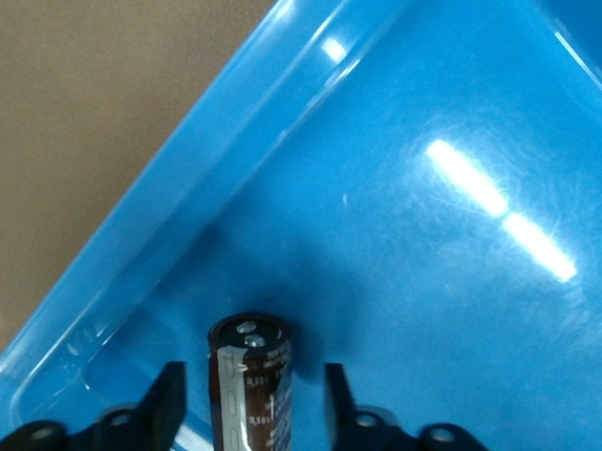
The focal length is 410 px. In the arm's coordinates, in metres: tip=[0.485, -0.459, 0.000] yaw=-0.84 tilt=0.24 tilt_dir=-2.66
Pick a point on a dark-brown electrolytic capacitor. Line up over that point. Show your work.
Dark-brown electrolytic capacitor: pixel (251, 407)
Going straight down, the gripper lands at: (253, 397)
Offset right in the picture ≈ 0.003 m
Offset up in the picture ≈ 0.016 m (as if seen from straight overhead; perspective puts the point's pixel below the landing spot)
Picture right, in the arm's axes = (cos(yaw), sin(yaw)) = (cos(-0.84), sin(-0.84)) = (0.667, -0.745)
Picture up, in the arm's axes = (-sin(yaw), cos(yaw)) = (0.745, 0.667)
Move = offset right × picture right + offset up × picture up = 0.003 × (0.667, -0.745) + 0.016 × (0.745, 0.667) = (0.014, 0.008) m
Target = tip + move = (0.485, -0.459) + (0.014, 0.008) = (0.499, -0.451) m
Distance to move = √(0.014² + 0.008²) = 0.016 m
Lined up before moving (within 0.02 m)? 0.016 < 0.02, so yes
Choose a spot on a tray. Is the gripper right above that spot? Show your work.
Tray: pixel (444, 197)
Going straight down, the gripper lands at: (253, 397)
Offset right in the picture ≈ 0.067 m
Offset up in the picture ≈ 0.081 m
Picture right, in the arm's axes = (cos(yaw), sin(yaw)) = (cos(-0.84), sin(-0.84)) = (0.667, -0.745)
Picture up, in the arm's axes = (-sin(yaw), cos(yaw)) = (0.745, 0.667)
Move = offset right × picture right + offset up × picture up = 0.067 × (0.667, -0.745) + 0.081 × (0.745, 0.667) = (0.105, 0.004) m
Target = tip + move = (0.485, -0.459) + (0.105, 0.004) = (0.590, -0.455) m
Distance to move = √(0.105² + 0.004²) = 0.105 m
Lined up (within 0.02 m)? 0.105 ≥ 0.02, so no
